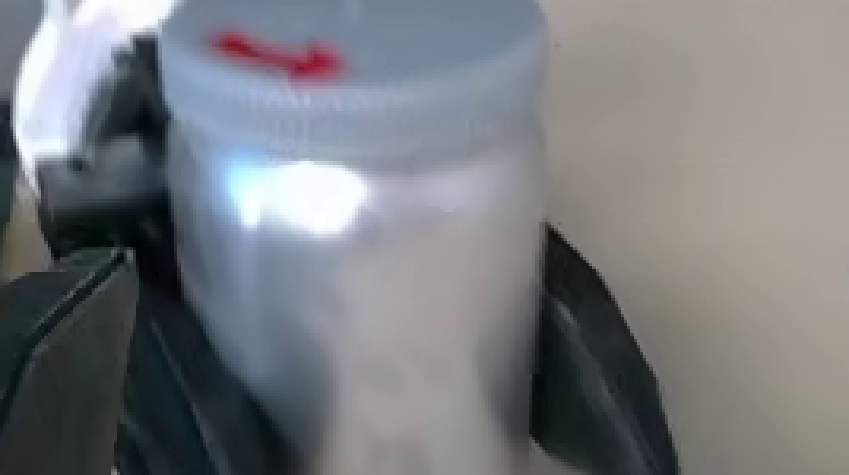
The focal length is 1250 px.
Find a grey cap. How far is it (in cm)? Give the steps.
Pixel: (346, 55)
Edge pixels: (159, 55), (546, 55)
Apparent size = 546 - 159 = 387 px
True size ≈ 5.1 cm
Distance from the camera = focal length × true size / apparent size = 1250 × 5.1 / 387 = 16.5 cm
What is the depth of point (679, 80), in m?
0.49
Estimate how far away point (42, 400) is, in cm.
10.0
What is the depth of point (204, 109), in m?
0.16
